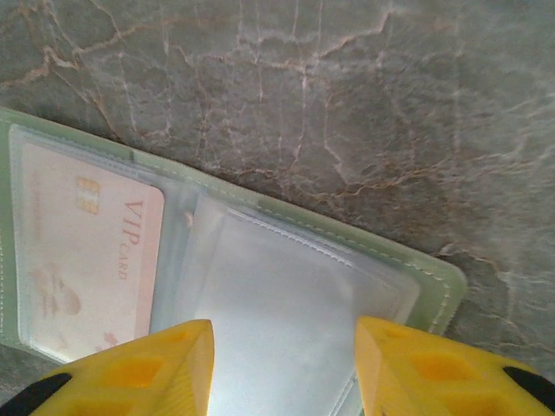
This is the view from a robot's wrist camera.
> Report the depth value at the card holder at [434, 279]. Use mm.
90 mm
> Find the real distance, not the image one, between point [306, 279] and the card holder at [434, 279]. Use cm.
3.5 cm
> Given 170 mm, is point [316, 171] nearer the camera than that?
Yes
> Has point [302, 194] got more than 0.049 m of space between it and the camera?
Yes
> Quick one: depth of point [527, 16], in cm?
7.0 cm
